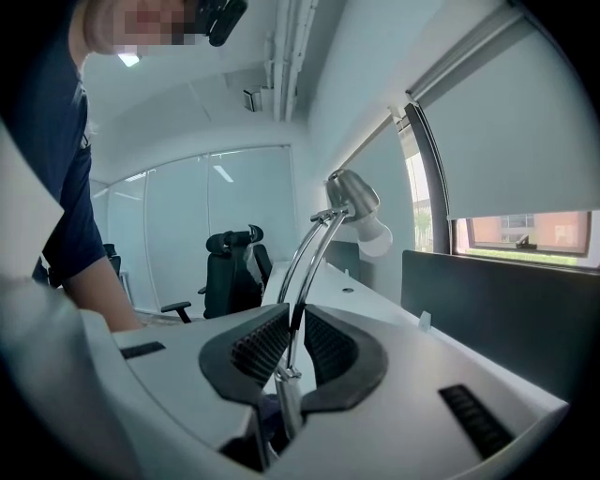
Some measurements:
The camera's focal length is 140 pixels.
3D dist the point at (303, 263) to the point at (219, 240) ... 953 mm.
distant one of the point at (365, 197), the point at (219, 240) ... The point at (219, 240).
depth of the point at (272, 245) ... 1845 mm.
